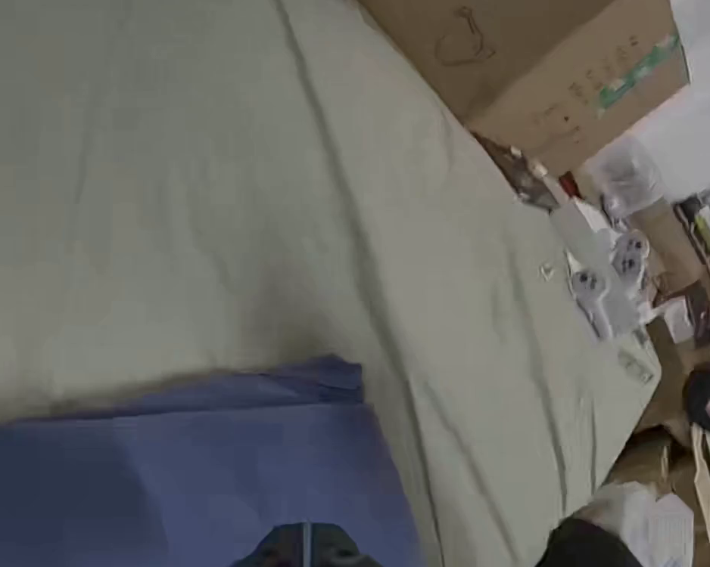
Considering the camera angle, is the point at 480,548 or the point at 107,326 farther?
the point at 480,548

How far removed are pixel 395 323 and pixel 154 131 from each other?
23.0cm

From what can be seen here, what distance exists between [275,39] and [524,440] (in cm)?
53.6

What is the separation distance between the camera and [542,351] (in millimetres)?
467

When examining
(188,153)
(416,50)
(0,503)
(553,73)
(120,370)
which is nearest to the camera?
(0,503)

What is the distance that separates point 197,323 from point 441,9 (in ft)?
2.898

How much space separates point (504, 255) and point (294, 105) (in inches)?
12.09

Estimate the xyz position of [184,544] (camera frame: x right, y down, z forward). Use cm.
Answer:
(-7.0, 10.7, 14.6)

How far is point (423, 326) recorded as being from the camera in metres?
0.339

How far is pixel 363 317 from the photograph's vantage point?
0.995ft

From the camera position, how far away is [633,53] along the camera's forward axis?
68.9cm

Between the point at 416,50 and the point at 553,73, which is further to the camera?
the point at 416,50

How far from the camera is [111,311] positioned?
195 millimetres

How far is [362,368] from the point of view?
276mm

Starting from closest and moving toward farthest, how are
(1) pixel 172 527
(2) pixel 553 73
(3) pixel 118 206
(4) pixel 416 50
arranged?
(1) pixel 172 527 < (3) pixel 118 206 < (2) pixel 553 73 < (4) pixel 416 50

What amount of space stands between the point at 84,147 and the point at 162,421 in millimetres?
192

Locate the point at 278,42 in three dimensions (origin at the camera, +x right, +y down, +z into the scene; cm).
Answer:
(-8.9, -31.1, 49.5)

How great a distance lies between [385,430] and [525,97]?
735mm

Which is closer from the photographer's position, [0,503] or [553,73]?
[0,503]

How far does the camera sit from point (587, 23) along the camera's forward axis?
59.9 cm

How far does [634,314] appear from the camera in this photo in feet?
2.315

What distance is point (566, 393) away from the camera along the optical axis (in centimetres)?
45.8

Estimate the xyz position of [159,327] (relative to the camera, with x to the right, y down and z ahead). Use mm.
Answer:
(-101, 21, 207)
